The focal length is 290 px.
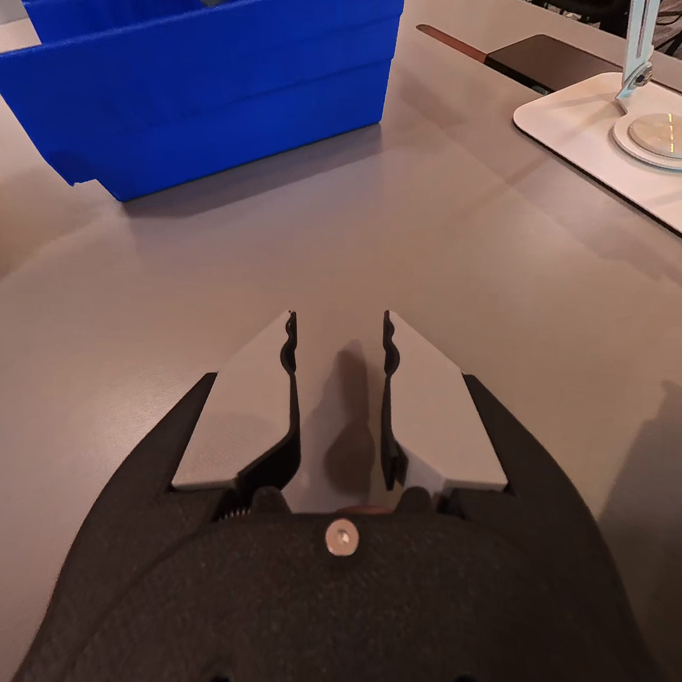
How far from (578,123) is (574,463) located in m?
0.320

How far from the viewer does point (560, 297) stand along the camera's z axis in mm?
197

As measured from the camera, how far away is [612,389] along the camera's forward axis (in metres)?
0.168

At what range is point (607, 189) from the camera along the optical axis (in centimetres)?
24.2

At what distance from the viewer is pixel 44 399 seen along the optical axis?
0.583 feet

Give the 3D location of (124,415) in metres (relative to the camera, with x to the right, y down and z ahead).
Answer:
(-0.130, 0.045, 0.171)

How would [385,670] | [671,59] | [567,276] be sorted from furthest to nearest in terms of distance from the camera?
[671,59], [567,276], [385,670]

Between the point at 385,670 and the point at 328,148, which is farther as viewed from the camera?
the point at 328,148

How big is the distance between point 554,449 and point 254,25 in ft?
1.057

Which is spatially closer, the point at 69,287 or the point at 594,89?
the point at 69,287

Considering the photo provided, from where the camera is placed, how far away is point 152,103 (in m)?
0.204

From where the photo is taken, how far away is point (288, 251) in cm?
22.4

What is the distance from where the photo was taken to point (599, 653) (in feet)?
0.126

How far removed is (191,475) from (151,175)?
280 mm

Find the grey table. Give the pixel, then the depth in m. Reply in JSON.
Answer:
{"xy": [461, 258], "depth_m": 0.215}

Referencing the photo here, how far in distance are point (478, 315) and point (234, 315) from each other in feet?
0.549

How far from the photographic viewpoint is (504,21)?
15.39 inches

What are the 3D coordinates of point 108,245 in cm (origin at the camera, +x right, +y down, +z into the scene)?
(-19.0, -7.8, 23.3)
